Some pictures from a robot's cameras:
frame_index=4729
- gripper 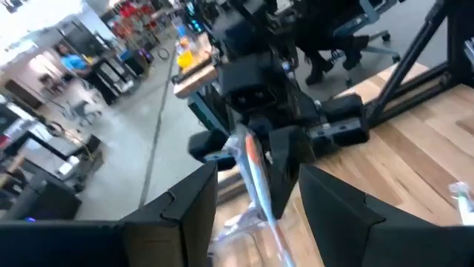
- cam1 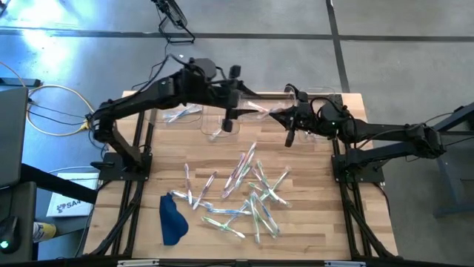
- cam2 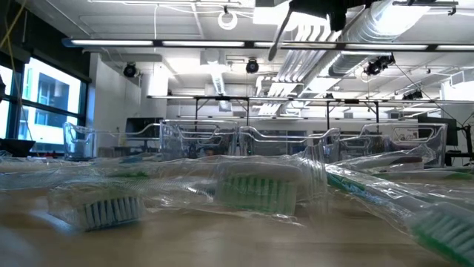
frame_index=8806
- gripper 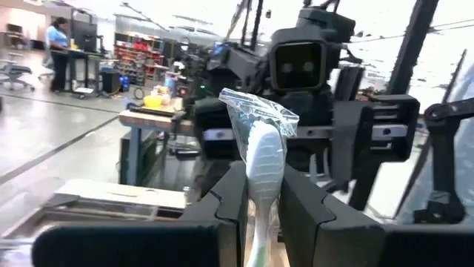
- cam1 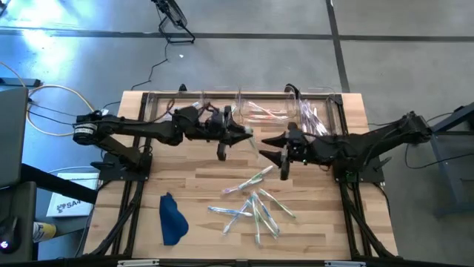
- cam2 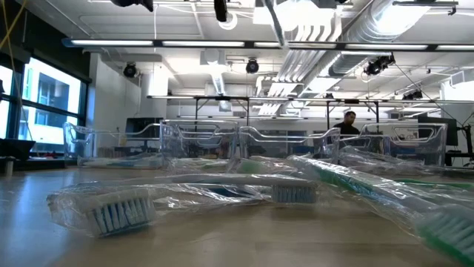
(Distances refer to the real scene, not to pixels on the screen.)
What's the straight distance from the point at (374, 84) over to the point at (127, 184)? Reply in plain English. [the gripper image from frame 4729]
~2.812 meters
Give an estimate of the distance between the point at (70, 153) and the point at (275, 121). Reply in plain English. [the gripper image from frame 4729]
About 4.454 meters.
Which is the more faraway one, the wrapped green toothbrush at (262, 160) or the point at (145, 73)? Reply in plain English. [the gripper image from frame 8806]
The point at (145, 73) is farther.
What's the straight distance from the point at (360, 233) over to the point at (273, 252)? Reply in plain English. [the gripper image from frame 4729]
Roughly 0.519 meters in a straight line.
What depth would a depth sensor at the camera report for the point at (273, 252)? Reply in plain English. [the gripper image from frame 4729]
Maybe 0.525 meters.
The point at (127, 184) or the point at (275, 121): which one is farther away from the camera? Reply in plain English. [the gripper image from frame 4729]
The more distant is the point at (127, 184).
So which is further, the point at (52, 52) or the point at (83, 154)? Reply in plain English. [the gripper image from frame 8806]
The point at (52, 52) is deeper.
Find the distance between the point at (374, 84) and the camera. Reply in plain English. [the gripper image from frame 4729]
Depth: 0.700 meters.
